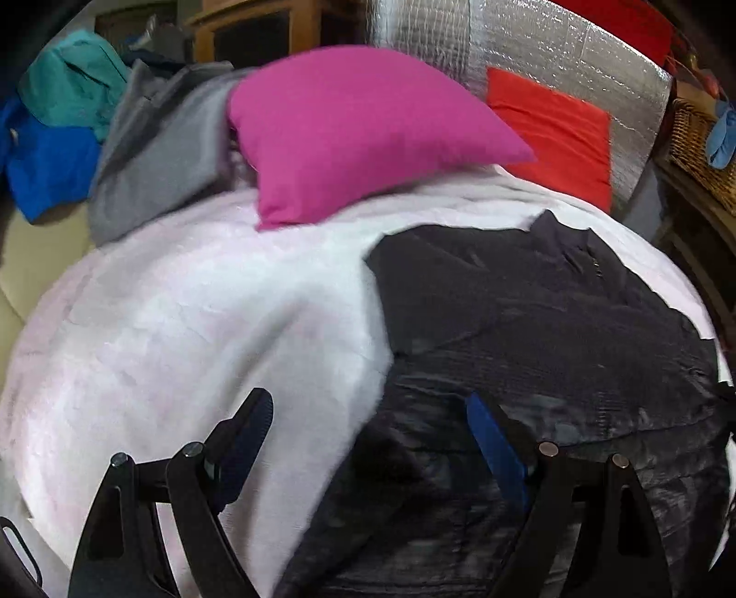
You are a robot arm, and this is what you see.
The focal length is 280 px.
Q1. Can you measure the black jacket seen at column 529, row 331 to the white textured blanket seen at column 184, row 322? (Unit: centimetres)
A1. 26.0 centimetres

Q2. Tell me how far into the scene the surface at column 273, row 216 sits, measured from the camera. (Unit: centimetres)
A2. 28.7 centimetres

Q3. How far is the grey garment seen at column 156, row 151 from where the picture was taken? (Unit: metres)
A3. 0.298 metres

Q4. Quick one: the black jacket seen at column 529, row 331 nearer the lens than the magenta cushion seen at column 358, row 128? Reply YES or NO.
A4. YES

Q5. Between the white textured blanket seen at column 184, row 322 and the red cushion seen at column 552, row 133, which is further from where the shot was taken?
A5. the red cushion

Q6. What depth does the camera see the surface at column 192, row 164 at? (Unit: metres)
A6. 0.298 metres

